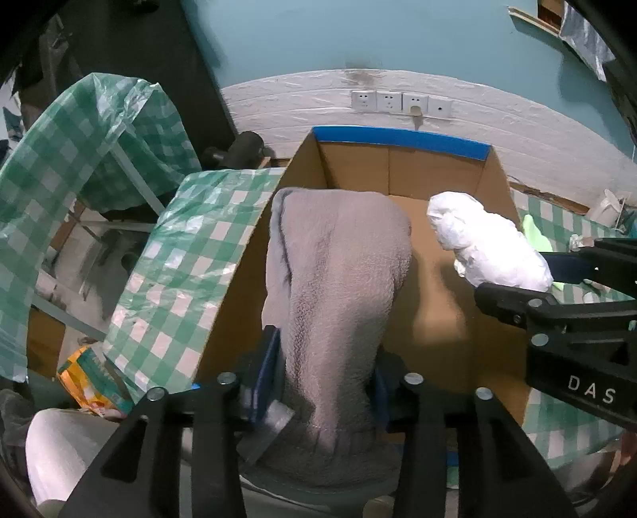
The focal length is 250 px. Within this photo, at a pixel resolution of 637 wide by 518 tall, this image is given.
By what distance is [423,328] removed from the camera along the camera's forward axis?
24.0 cm

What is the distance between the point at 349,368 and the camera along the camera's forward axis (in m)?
0.094

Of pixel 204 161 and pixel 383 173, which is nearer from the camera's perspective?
pixel 383 173

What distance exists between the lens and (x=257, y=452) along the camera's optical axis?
0.236 ft

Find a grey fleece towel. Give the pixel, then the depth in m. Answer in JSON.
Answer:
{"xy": [339, 255], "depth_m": 0.131}

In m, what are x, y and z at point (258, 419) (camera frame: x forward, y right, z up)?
(0.068, -0.019, -0.050)

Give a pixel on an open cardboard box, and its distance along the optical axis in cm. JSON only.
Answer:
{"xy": [438, 167], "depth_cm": 26.2}

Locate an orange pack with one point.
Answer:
[88,379]

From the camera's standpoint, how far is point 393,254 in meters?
0.129

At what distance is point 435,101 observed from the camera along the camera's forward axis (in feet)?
1.932

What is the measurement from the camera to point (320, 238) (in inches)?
5.61

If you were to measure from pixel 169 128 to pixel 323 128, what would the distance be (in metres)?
0.351

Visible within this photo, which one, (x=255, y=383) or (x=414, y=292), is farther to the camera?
(x=414, y=292)

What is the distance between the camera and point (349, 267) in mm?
123

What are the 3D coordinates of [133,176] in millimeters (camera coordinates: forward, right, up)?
(400, -404, 202)

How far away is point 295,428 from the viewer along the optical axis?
87 mm

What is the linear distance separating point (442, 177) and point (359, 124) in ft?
2.072

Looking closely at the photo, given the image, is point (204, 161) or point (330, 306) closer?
point (330, 306)

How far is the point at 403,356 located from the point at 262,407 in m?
0.195
